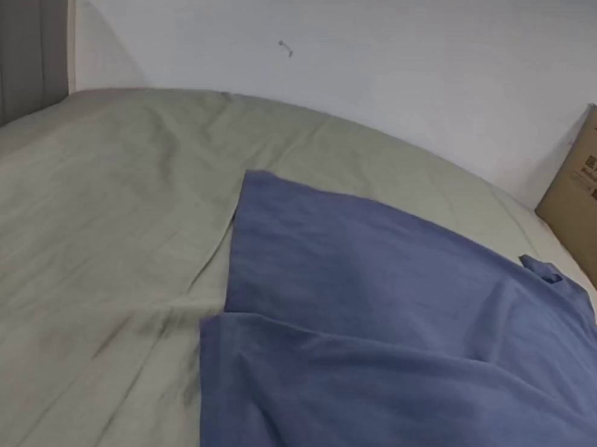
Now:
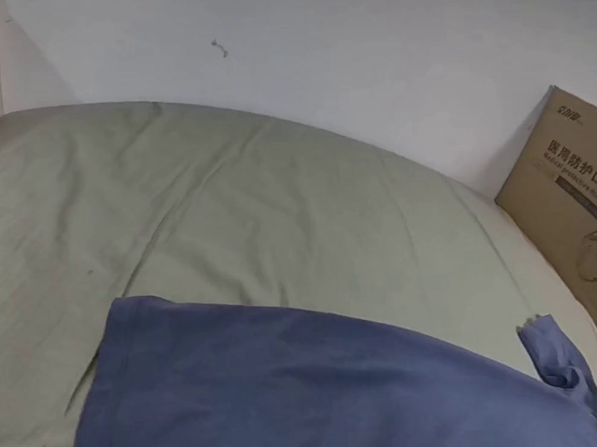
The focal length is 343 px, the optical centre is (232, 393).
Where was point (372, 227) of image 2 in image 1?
[426, 209]
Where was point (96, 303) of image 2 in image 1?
[208, 225]
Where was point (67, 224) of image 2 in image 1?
[169, 171]
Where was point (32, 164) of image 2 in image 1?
[123, 128]
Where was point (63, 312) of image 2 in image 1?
[178, 226]
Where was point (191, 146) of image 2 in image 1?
[265, 130]
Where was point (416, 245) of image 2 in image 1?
[463, 228]
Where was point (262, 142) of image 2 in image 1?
[326, 134]
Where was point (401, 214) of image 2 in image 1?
[449, 204]
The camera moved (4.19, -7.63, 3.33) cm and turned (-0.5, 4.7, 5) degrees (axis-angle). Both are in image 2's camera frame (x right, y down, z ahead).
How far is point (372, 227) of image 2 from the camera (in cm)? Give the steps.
Same point in image 1: (426, 209)
Lens distortion: too large to triangulate
Estimated depth: about 37.1 cm
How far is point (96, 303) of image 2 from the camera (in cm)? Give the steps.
Same point in image 1: (208, 225)
Lens distortion: too large to triangulate
Estimated depth: about 22.7 cm
